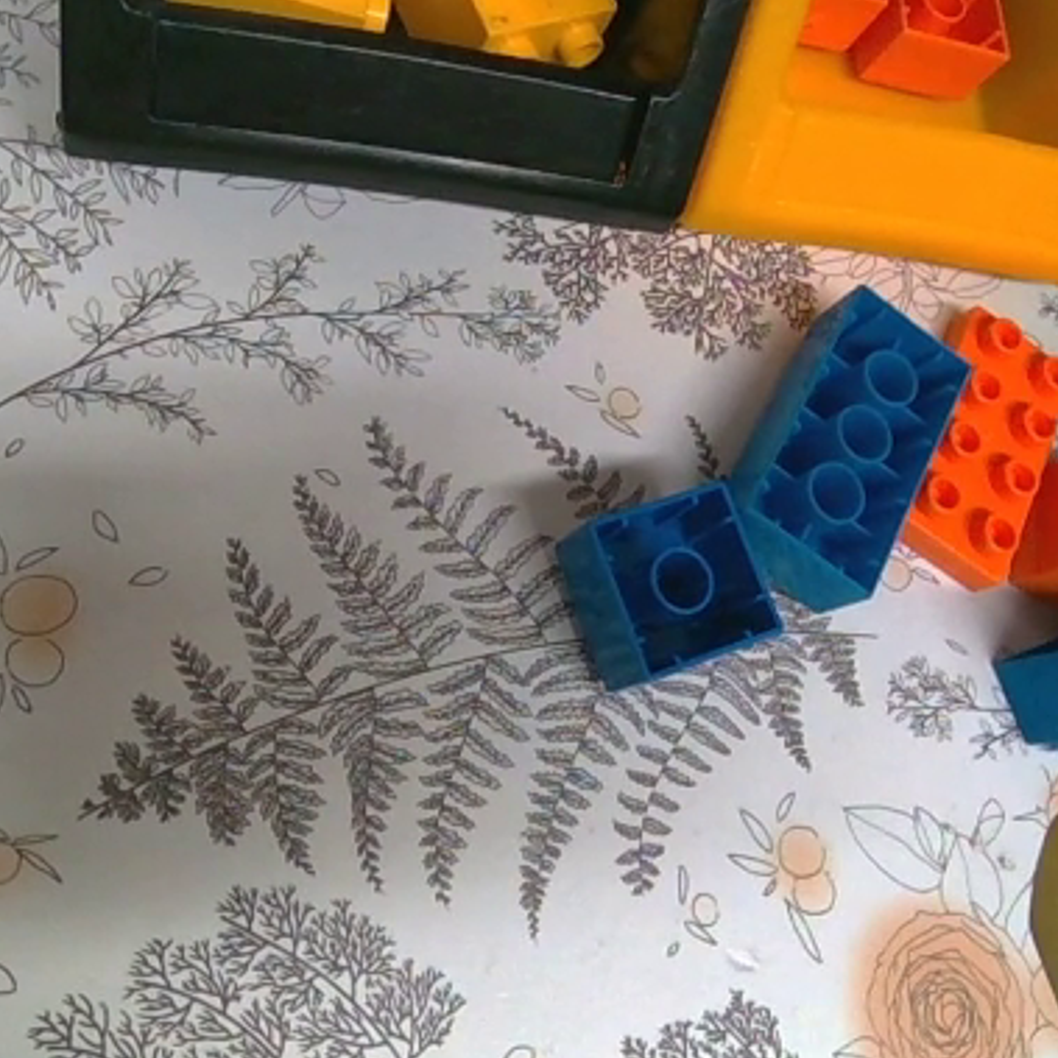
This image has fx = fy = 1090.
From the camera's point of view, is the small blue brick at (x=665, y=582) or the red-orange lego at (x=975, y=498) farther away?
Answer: The red-orange lego.
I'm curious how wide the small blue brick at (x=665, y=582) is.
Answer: 3.6 cm.
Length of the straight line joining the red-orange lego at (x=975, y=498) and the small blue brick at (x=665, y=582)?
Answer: 8.6 cm.
